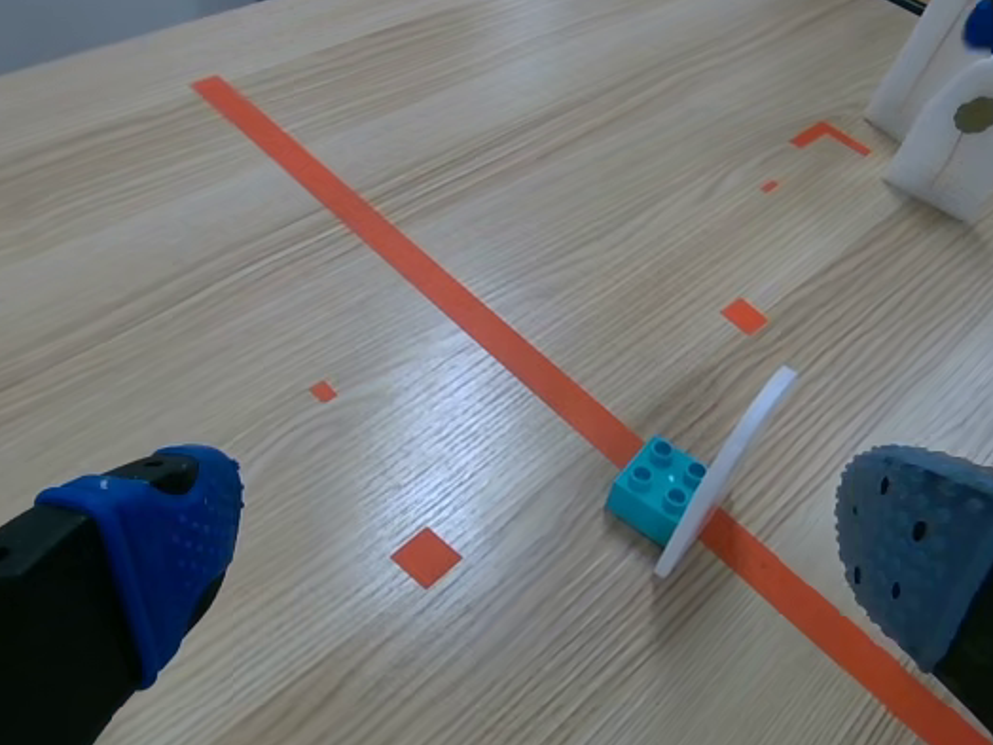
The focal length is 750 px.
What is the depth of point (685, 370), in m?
0.357
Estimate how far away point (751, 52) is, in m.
0.541
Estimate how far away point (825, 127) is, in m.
0.495
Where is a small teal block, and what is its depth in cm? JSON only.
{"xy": [650, 491], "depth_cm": 29.1}
